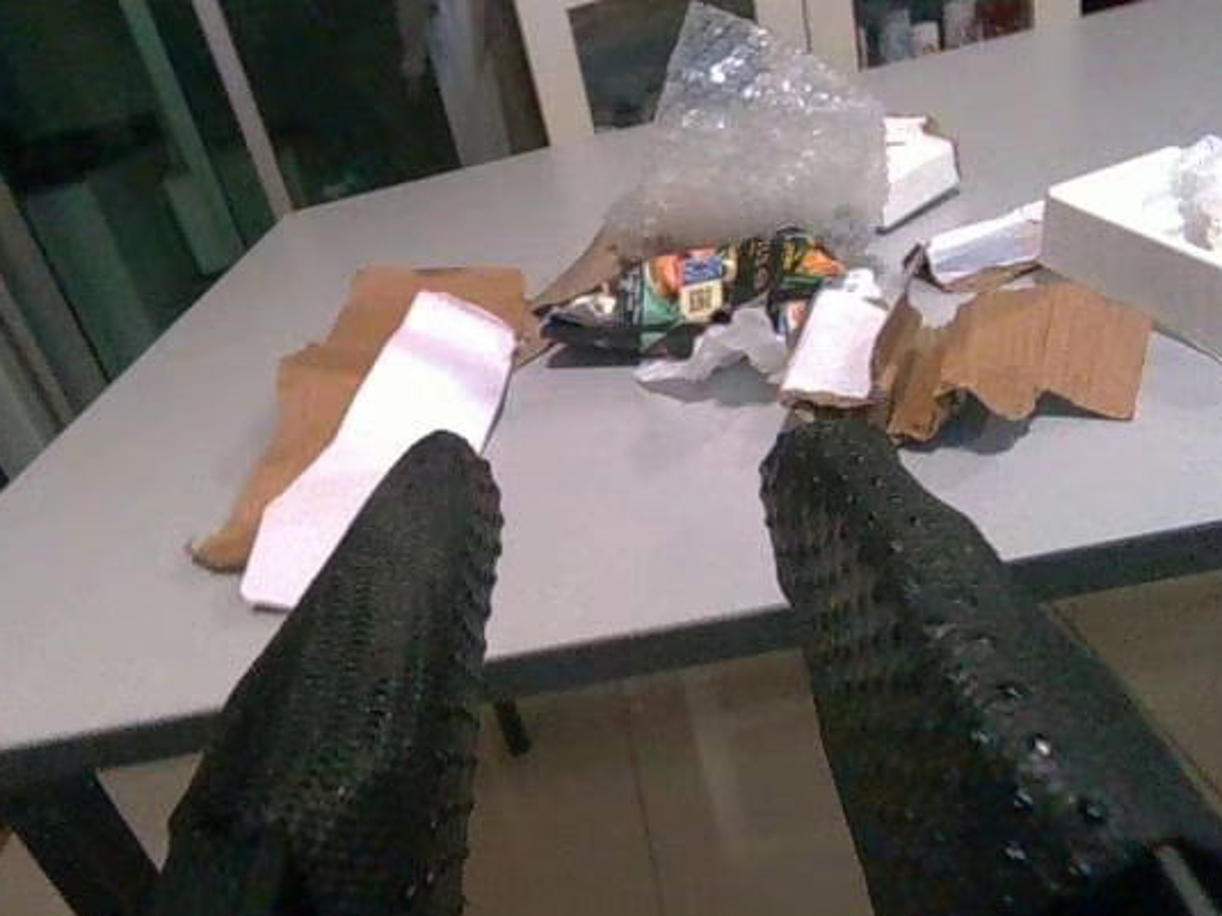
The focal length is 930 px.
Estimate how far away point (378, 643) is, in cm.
6.6
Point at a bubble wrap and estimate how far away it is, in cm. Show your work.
Position in the image: (768, 140)
Edge pixels: (653, 125), (879, 212)
Size in the image = √((879 − 653)² + (212 − 125)²) = 242 px
Physical size ≈ 10.0 cm
Depth = focal length × physical size / size in the image = 930 × 10.0 / 242 = 38.4 cm
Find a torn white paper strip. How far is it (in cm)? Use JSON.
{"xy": [437, 378], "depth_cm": 37.6}
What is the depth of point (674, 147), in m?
0.368
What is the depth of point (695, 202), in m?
0.376
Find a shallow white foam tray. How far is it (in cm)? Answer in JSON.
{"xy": [1209, 300], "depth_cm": 29.2}
